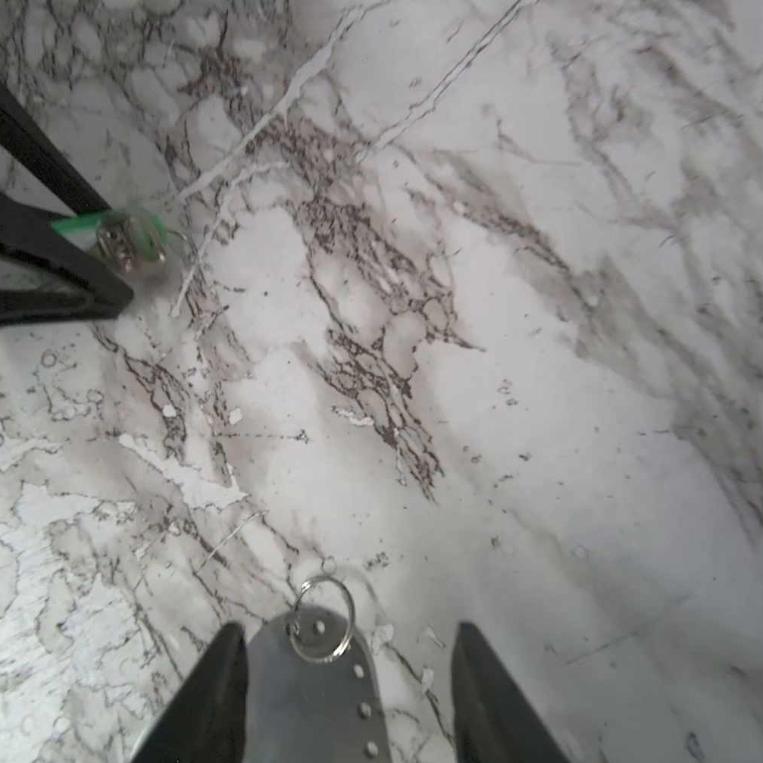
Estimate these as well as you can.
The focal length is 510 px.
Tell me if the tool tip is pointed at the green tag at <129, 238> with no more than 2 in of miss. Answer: Nope
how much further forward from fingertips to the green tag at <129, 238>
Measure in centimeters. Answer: About 12.9 cm
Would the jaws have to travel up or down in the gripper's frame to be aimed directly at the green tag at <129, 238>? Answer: Up
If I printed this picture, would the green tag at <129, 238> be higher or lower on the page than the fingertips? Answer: Higher
